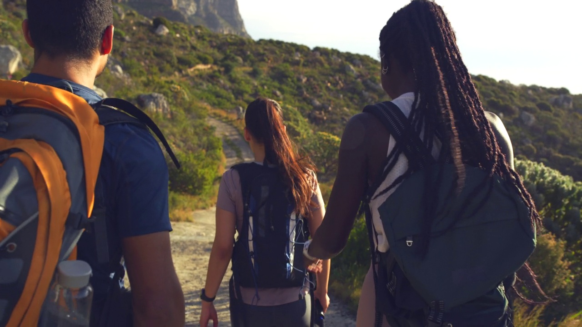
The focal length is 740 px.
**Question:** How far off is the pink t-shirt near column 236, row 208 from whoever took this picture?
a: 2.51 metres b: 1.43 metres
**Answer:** a

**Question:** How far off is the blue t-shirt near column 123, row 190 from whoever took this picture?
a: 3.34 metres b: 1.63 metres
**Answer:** b

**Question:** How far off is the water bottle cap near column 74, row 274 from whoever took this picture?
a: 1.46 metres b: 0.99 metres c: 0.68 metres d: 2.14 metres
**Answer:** a

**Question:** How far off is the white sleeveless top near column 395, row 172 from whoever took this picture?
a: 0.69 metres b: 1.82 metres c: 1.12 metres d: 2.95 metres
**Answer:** b

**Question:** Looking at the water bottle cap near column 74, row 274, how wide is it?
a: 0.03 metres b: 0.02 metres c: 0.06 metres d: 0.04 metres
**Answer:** c

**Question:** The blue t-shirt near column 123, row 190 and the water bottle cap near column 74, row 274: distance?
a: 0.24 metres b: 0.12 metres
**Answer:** a

